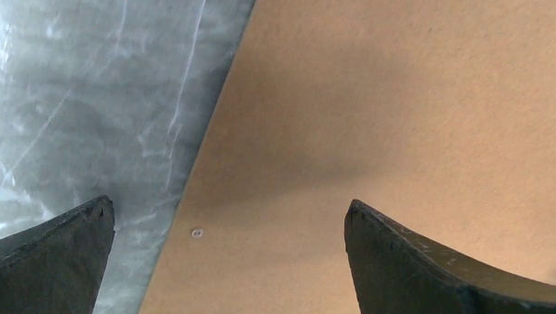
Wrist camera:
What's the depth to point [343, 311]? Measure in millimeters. 231
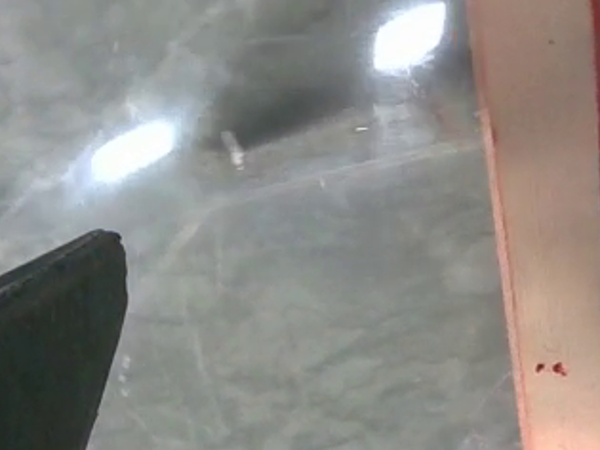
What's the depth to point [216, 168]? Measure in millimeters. 168
